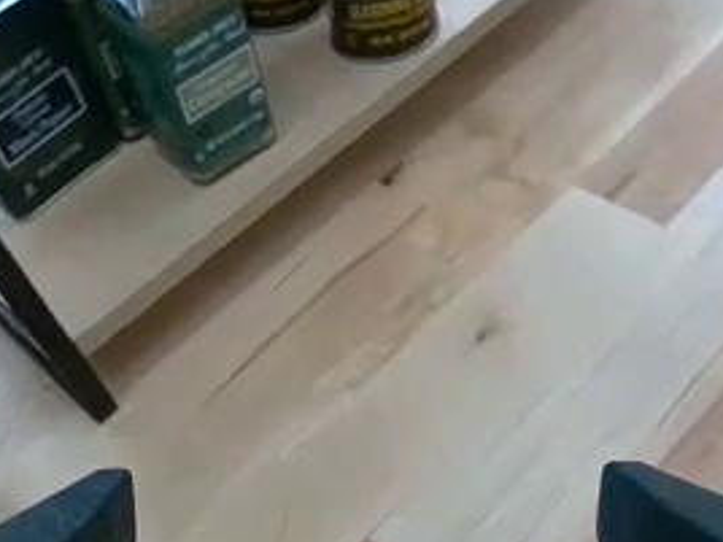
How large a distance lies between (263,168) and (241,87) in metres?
0.036

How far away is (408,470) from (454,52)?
19.6cm

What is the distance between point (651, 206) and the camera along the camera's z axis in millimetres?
382

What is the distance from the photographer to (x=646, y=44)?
455 millimetres

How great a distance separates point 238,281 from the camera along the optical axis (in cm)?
38.6

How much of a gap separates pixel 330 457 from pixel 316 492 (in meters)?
0.015

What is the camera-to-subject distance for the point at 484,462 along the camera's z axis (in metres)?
0.311

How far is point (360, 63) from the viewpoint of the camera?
1.320ft

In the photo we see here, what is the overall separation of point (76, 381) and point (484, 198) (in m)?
0.193

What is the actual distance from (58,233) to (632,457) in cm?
23.8

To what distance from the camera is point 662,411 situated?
31.6 cm

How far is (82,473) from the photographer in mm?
329

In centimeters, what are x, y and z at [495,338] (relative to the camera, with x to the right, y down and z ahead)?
(5.1, 2.7, 34.8)

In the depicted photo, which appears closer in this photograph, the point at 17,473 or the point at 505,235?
the point at 17,473

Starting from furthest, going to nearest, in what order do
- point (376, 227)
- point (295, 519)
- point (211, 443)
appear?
point (376, 227)
point (211, 443)
point (295, 519)

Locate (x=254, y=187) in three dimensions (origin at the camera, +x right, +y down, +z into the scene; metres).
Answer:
(-0.044, -0.034, 0.359)

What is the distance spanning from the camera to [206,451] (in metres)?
0.329

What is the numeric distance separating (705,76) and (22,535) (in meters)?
0.418

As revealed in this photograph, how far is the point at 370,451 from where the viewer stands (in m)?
0.320

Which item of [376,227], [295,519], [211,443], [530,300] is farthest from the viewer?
[376,227]

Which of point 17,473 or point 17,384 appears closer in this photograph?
point 17,473

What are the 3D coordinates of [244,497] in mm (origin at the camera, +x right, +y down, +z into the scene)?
(-43, 83, 314)

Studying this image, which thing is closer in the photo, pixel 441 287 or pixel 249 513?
pixel 249 513
